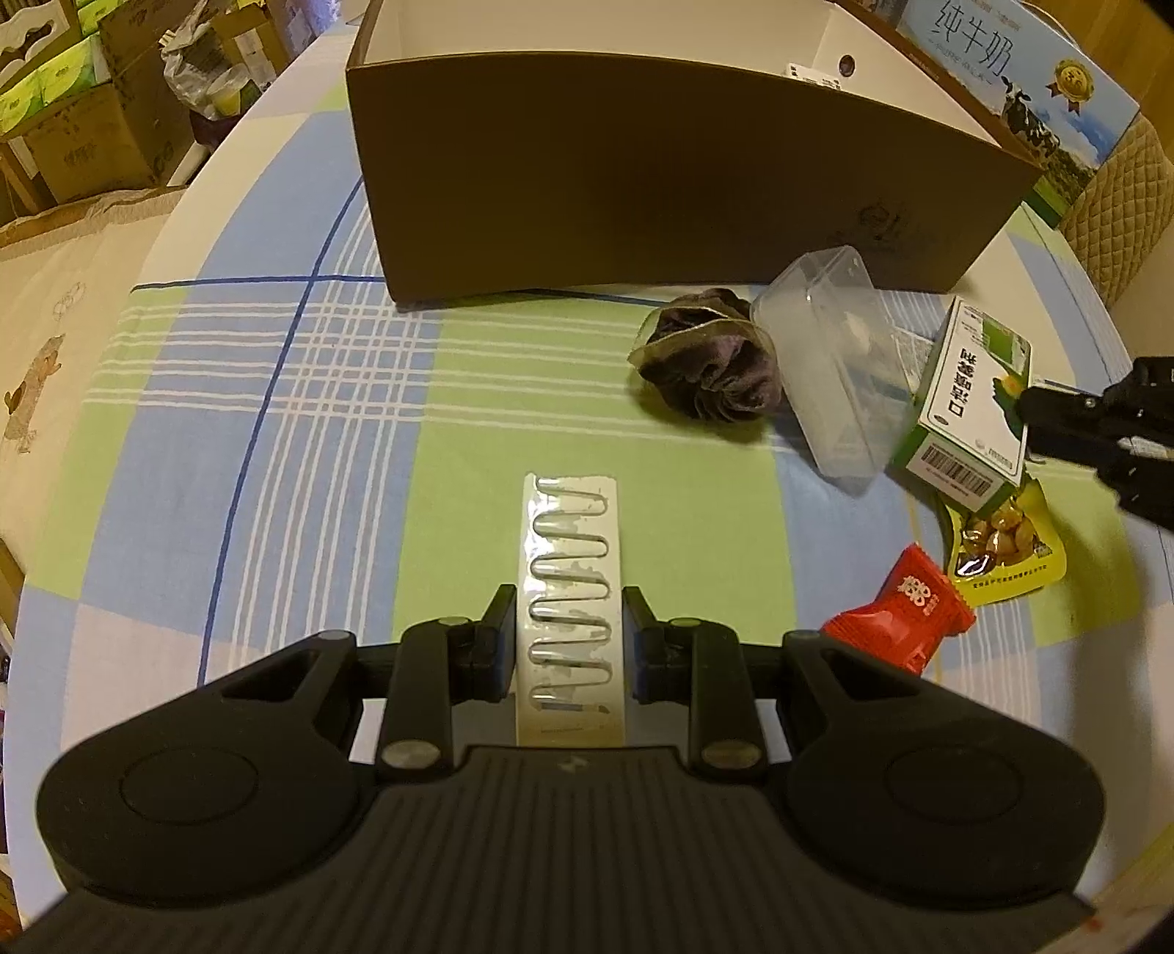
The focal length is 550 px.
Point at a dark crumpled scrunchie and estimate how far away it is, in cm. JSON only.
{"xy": [704, 360], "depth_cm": 18.6}
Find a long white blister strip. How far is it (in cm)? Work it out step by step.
Pixel: (573, 587)
Edge pixels: (517, 610), (622, 610)
Apparent span = 622 - 517 = 105 px
Physical span ≈ 2.6 cm
Depth = focal length × physical span / apparent span = 550 × 2.6 / 105 = 13.6 cm
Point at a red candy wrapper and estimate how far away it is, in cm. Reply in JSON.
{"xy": [902, 609], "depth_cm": 17.1}
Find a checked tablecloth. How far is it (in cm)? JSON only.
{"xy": [293, 410], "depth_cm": 20.6}
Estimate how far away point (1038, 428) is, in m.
0.183
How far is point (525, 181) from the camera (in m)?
0.182
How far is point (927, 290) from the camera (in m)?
0.280
